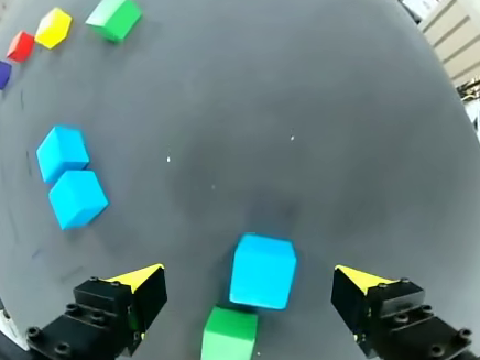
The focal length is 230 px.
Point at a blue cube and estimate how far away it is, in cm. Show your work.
Position in the image: (263, 270)
Opposite edges: (232, 266), (293, 278)
Size in pixels = sqrt((293 - 232)^2 + (278 - 266)^2) = 62 px
Physical size: about 3.0 cm
Depth = focal length * physical size / size in pixels = 230 * 3.0 / 62 = 11.1 cm
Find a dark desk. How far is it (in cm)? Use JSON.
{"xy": [326, 82], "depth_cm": 13.0}
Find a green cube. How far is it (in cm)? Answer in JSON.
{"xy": [230, 337], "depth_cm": 11.0}
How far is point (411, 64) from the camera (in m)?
0.122
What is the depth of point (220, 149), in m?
0.138
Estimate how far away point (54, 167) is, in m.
0.121
